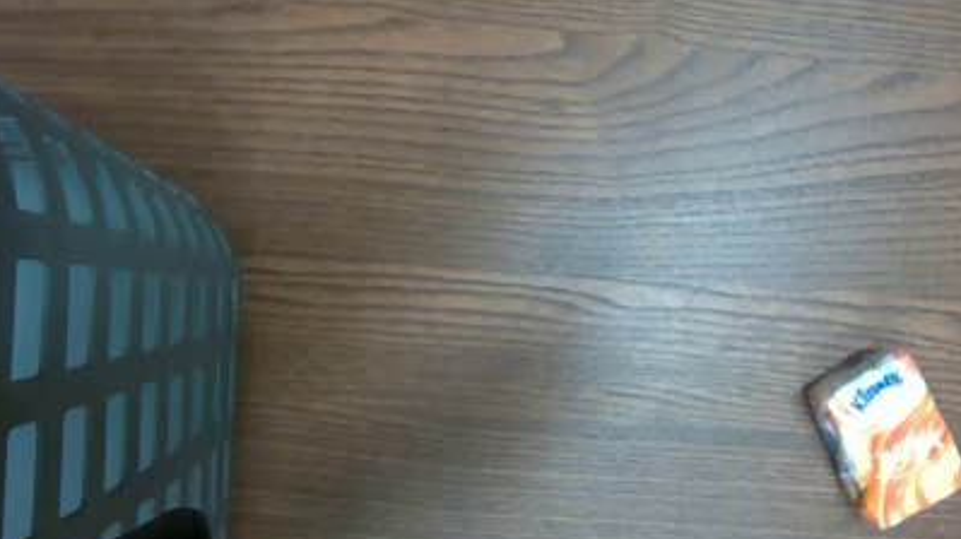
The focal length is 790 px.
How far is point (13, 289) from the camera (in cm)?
16.3
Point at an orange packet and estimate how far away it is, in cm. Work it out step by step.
Pixel: (889, 441)
Endpoints: (848, 361), (922, 509)
Size in pixels = sqrt((922 - 848)^2 + (509 - 361)^2) = 165 px
Actual size: about 7.9 cm
Depth = focal length * actual size / size in pixels = 790 * 7.9 / 165 = 37.8 cm
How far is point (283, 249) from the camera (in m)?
0.381
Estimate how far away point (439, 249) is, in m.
0.387
